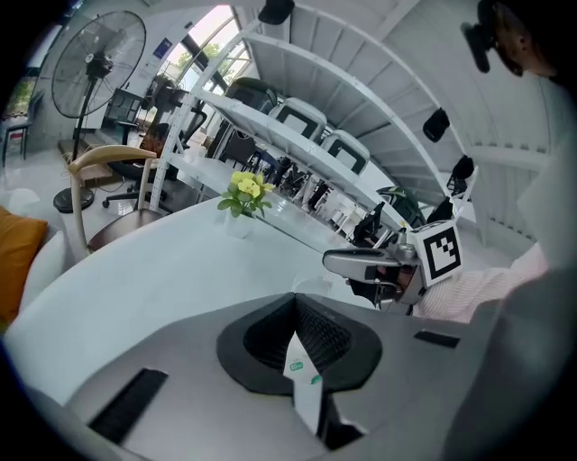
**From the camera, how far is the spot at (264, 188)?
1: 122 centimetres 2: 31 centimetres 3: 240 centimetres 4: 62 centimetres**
2

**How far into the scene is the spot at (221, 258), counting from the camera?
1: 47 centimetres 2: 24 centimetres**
2

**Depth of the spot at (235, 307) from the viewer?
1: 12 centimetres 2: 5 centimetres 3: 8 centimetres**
3

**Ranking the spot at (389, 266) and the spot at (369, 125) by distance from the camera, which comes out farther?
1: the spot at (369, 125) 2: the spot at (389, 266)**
1

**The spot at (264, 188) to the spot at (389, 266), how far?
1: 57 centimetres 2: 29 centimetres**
2

